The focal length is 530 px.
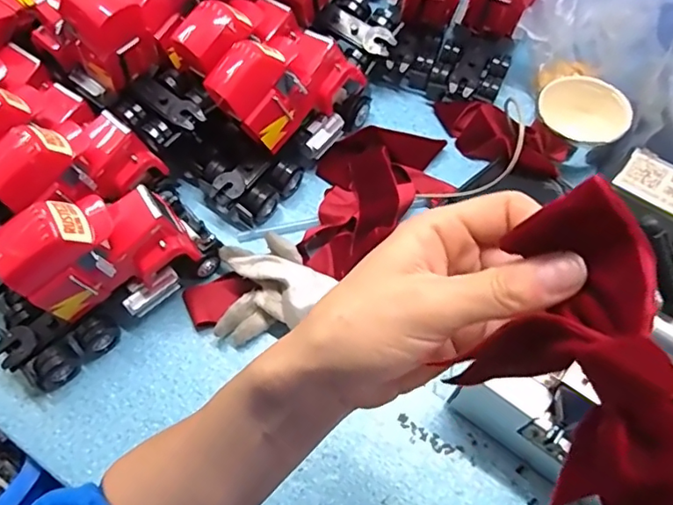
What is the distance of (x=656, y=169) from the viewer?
35.8 centimetres

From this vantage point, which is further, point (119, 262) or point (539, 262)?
point (119, 262)

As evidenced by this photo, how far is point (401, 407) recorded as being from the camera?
425mm

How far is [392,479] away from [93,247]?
28.0 cm

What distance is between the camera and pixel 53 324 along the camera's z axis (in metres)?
0.415

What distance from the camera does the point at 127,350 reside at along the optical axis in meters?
0.441

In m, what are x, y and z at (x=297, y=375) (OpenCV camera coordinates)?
(-0.016, 0.050, 0.214)

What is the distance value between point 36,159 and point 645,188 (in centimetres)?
42.9

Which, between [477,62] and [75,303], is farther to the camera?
[477,62]

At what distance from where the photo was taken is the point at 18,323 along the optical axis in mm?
414

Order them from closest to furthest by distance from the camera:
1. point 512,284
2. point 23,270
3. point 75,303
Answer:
point 512,284, point 23,270, point 75,303

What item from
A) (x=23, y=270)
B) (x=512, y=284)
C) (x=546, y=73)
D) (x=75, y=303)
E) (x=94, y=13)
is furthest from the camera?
(x=546, y=73)

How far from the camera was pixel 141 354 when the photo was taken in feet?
1.445

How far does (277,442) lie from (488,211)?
14.1cm

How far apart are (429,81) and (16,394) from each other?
492 millimetres

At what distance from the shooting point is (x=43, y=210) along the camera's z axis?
1.217ft

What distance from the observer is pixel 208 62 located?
47.0 centimetres

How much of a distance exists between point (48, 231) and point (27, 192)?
70 mm

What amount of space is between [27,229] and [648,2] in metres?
0.555

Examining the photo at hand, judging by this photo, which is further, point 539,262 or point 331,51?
point 331,51

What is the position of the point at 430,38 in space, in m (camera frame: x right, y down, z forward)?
(0.100, -0.232, 0.595)

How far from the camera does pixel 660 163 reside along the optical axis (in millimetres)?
360

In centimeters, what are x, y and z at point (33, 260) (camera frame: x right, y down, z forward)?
(-21.0, 0.6, 35.5)
